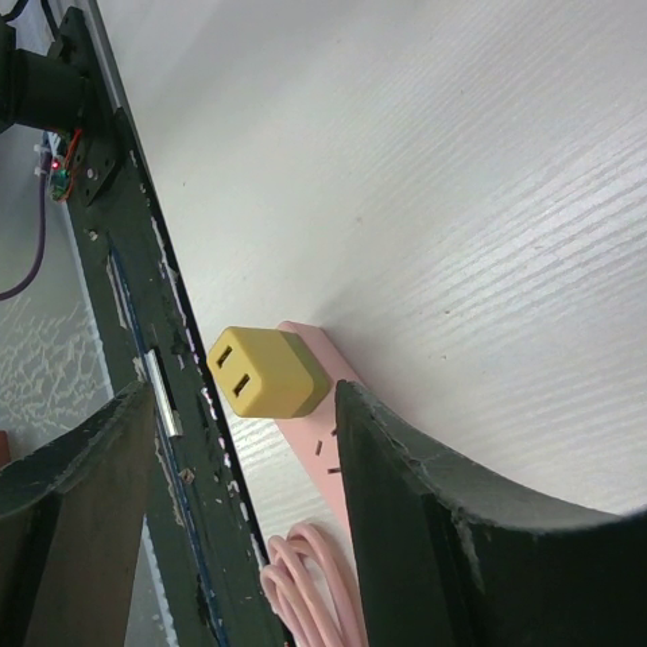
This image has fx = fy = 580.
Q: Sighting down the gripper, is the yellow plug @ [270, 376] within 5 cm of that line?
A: No
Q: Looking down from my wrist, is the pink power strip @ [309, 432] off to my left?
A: No
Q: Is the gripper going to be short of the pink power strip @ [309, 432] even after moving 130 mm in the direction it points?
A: No
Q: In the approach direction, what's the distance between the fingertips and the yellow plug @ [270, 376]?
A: Something like 2.5 in.
